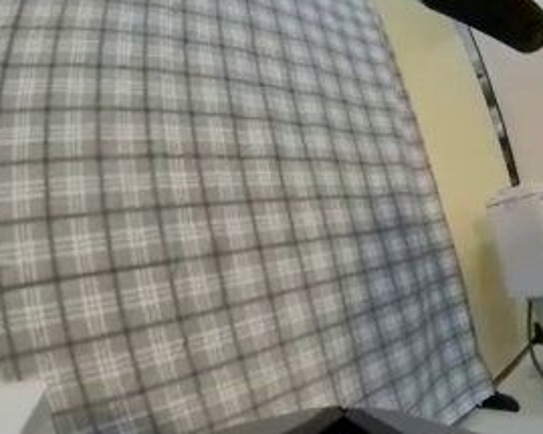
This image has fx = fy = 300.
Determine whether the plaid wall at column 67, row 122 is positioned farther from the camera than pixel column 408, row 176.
nope

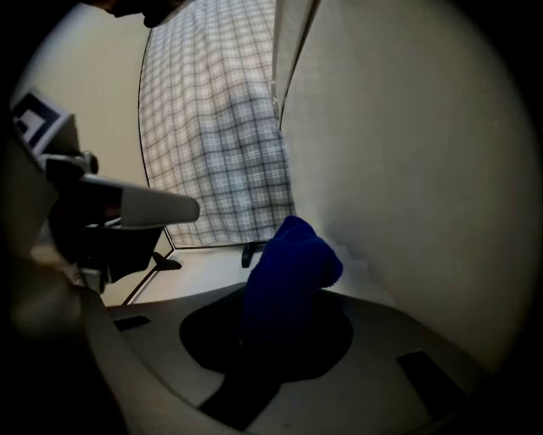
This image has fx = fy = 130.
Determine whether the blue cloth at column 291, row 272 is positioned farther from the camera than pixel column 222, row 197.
nope

